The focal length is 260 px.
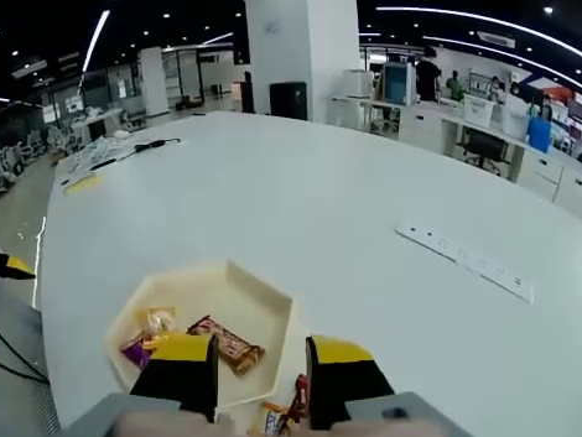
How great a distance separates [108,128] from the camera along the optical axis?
4013 mm

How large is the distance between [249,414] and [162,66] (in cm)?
712.4

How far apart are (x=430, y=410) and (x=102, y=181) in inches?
36.96

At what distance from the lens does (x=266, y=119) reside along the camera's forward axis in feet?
4.393

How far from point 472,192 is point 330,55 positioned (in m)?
2.678

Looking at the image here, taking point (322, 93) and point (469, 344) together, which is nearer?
point (469, 344)

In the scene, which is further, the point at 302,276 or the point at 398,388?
the point at 302,276

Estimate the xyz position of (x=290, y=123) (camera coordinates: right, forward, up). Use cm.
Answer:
(0.4, 123.8, 47.2)

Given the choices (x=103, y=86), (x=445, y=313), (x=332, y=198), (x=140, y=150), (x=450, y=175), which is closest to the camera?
(x=445, y=313)

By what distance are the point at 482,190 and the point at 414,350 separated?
23.14 inches

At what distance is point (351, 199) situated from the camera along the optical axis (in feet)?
1.775

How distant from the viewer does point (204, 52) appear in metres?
5.417

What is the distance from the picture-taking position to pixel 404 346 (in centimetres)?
25.4

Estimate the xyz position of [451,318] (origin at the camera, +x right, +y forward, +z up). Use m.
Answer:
(0.213, 0.277, -0.128)

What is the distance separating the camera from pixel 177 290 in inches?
12.25

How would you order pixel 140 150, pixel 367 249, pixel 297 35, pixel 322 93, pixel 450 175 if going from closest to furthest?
pixel 367 249 < pixel 450 175 < pixel 140 150 < pixel 297 35 < pixel 322 93

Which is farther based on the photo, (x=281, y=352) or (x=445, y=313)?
(x=445, y=313)

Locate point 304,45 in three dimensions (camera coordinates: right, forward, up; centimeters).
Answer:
(18.9, 237.3, 186.3)

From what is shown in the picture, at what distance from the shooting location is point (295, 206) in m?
0.522

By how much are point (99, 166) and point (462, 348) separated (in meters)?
1.189

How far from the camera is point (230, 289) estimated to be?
324mm

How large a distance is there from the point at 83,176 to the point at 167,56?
6.383 m

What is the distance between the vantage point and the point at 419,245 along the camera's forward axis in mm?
407
